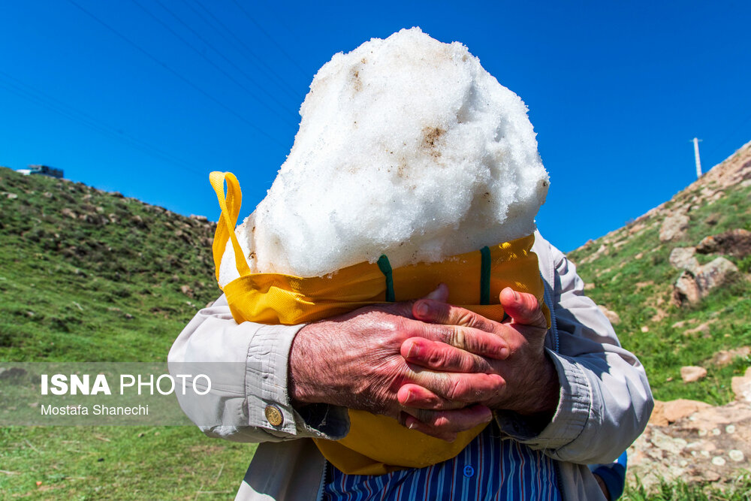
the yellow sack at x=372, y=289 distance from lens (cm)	54
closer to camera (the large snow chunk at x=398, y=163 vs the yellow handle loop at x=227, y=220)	large snow chunk
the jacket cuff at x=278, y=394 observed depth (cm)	57
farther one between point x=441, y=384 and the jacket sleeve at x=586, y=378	jacket sleeve at x=586, y=378
